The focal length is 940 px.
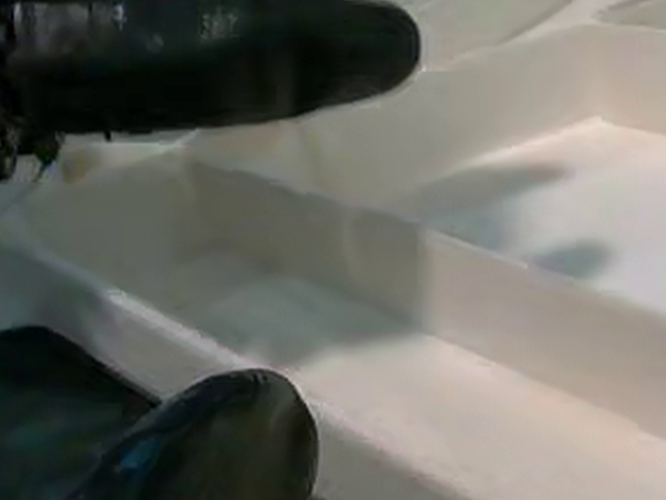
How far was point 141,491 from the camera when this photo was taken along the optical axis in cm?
7.5

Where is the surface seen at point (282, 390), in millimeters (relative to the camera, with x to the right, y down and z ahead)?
(-5, 15, 101)

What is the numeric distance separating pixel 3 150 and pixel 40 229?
0.088m

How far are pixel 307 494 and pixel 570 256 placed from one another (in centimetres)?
14.4

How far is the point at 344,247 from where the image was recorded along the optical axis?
22.8cm

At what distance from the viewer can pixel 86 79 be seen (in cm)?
15.7

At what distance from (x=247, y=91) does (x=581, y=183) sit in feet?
0.440

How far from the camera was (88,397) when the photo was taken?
0.800 feet

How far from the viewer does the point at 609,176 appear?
0.259 m

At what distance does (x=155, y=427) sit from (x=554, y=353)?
118 mm

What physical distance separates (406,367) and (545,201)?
77mm

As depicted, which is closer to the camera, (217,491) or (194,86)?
(217,491)

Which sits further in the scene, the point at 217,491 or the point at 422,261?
the point at 422,261

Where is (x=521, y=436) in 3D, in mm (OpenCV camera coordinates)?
(37, 37, 180)

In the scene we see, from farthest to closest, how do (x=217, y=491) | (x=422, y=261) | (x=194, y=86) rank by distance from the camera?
(x=422, y=261), (x=194, y=86), (x=217, y=491)

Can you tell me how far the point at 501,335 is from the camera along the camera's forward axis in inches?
7.69

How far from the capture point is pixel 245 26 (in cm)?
15.0

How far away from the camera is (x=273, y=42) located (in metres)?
0.152

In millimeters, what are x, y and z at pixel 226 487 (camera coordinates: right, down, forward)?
(-9, 20, 82)

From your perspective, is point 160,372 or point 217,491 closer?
point 217,491

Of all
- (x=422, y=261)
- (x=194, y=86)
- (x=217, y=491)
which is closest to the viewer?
(x=217, y=491)

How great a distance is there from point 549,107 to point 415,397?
128 mm

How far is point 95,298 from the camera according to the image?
21.1cm
